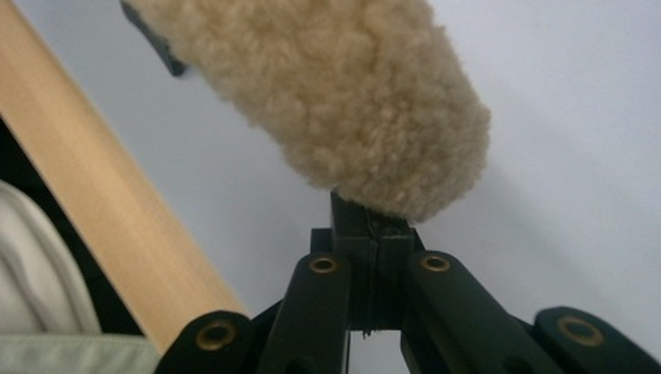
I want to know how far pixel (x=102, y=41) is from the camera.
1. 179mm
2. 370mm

1

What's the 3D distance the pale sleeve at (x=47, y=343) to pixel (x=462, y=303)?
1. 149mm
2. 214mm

2

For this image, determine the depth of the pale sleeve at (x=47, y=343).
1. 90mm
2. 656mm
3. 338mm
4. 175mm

4

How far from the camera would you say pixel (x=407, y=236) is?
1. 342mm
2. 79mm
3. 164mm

2

